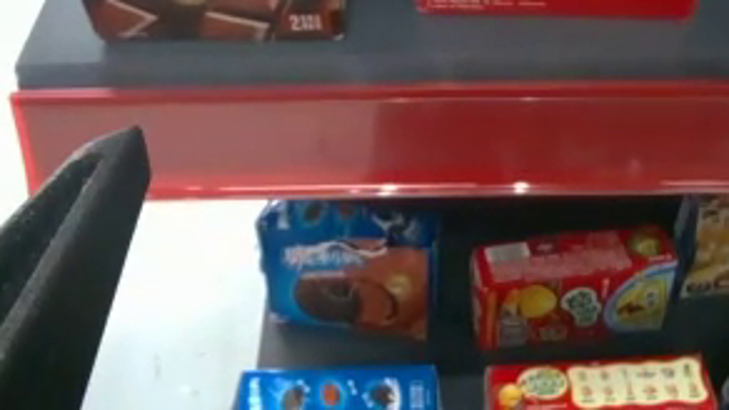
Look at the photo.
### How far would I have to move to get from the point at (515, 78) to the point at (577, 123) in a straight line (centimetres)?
It comes to 2.6 centimetres.

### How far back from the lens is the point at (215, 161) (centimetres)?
That's 28.9 centimetres.

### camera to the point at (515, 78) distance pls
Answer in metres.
That's 0.272 metres.

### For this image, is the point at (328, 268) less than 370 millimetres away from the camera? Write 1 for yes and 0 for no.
0

